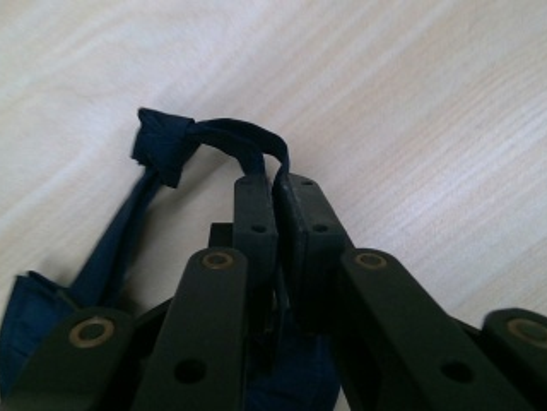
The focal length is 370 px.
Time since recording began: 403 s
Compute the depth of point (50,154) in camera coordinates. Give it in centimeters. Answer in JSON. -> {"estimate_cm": 12.6}
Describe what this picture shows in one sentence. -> A black two-fingered gripper is closed around part of a dark blue knotted strip of fabric above a pale wood-grain surface.
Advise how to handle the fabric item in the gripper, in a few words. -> Grip gently and avoid snagging it.
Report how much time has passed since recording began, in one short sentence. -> 403 seconds have passed since recording began.
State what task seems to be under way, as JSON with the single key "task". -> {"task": "gripping or manipulating a dark blue piece of knotted fabric"}
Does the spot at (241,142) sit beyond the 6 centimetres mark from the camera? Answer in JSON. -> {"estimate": true}
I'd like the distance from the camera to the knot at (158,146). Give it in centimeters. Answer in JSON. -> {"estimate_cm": 10.3}
